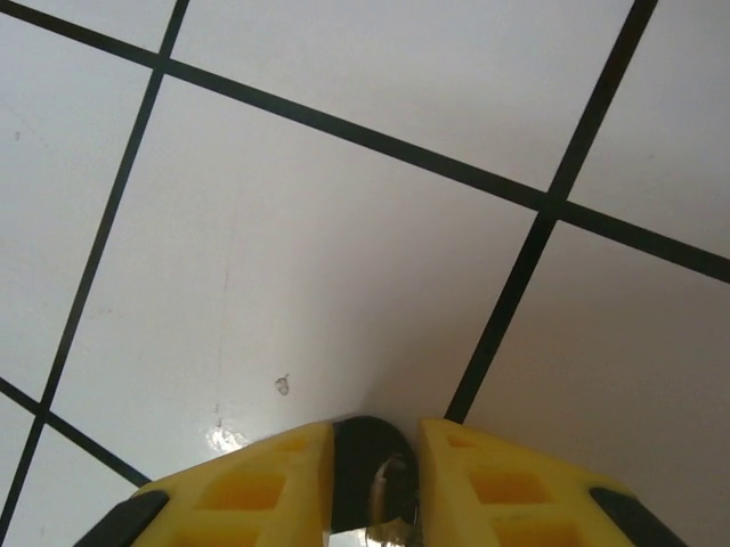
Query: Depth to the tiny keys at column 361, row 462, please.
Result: Looks like 9.2 cm.
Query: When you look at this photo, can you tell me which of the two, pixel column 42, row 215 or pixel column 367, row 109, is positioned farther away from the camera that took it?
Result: Pixel column 42, row 215 lies farther out.
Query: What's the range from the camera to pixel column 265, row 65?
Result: It's 10.4 cm away.
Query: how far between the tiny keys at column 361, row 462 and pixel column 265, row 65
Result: They're about 9.1 cm apart.
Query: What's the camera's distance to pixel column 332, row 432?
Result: Estimated at 9.0 cm.
